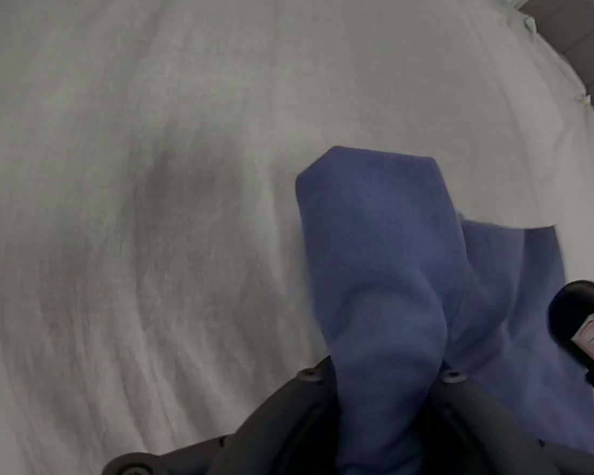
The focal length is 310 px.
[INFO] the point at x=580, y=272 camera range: 9.3 in
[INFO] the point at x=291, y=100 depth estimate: 6.0 in
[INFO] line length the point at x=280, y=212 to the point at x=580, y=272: 13.4 in
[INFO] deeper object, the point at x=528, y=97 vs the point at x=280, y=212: The point at x=528, y=97
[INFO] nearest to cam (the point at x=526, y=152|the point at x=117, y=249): The point at x=117, y=249
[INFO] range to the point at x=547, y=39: 23.2 in
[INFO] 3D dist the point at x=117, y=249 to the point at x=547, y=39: 45.2 in
